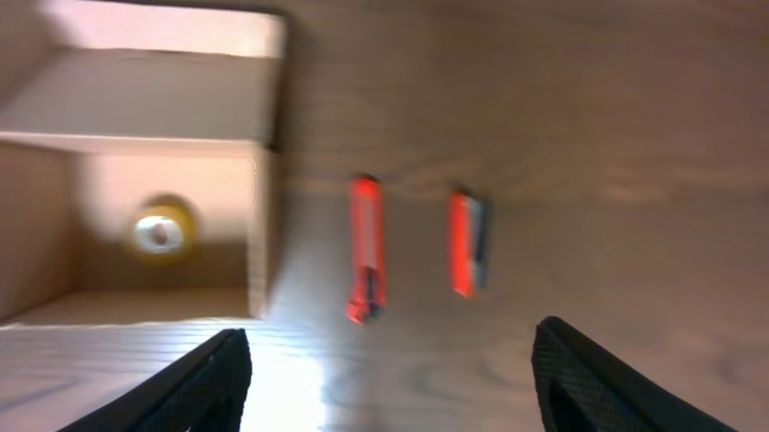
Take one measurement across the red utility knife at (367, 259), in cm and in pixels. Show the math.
Real span: about 15.1 cm
Edge pixels: (365, 321), (371, 177)
Span in the image = sqrt((371 - 365)^2 + (321 - 177)^2) = 144 px
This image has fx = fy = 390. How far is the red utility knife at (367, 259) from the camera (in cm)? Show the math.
Depth = focal length * real span / span in the image = 390 * 15.1 / 144 = 40.9 cm
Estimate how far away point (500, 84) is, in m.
0.417
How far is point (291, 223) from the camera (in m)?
0.396
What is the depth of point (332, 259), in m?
0.404
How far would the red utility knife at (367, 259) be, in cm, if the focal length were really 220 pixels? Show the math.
Depth = focal length * real span / span in the image = 220 * 15.1 / 144 = 23.1 cm
